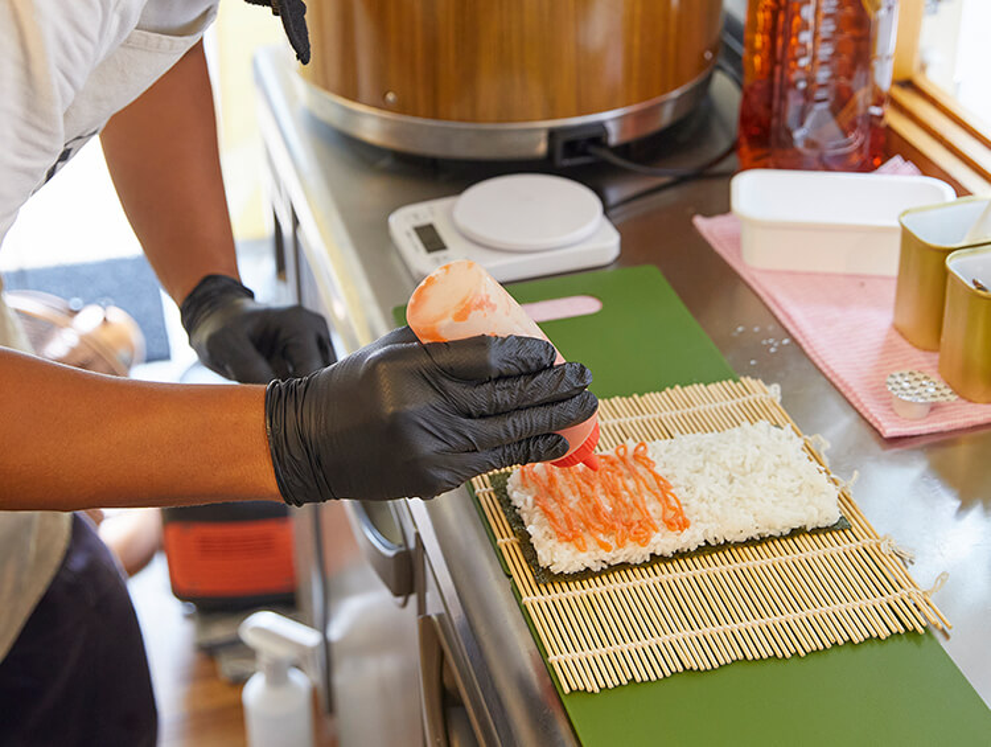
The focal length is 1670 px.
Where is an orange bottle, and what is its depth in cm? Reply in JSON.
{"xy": [485, 315], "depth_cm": 96.8}
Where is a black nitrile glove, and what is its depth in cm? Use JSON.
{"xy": [422, 417], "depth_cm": 95.2}
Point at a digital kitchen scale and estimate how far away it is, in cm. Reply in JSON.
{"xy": [508, 229], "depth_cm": 131.4}
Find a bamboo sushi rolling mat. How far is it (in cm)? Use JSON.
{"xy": [714, 581], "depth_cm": 100.9}
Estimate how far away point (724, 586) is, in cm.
100.5
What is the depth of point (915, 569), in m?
1.025
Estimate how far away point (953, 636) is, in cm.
98.4
